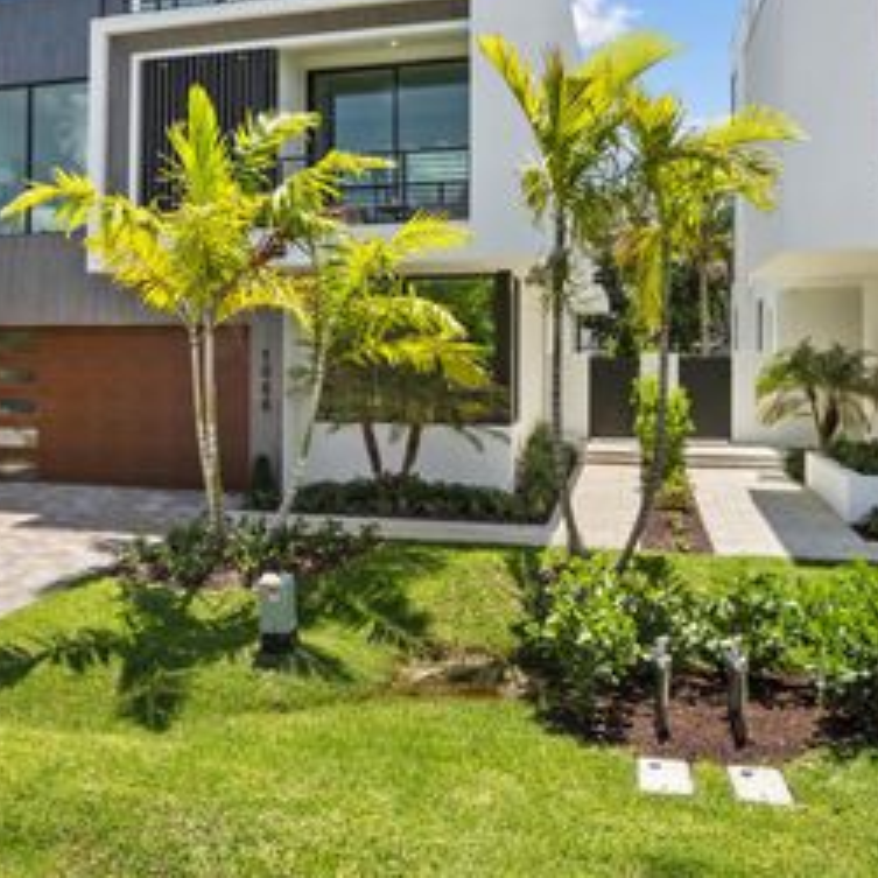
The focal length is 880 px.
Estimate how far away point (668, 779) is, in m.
5.082
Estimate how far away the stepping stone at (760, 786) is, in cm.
500.4
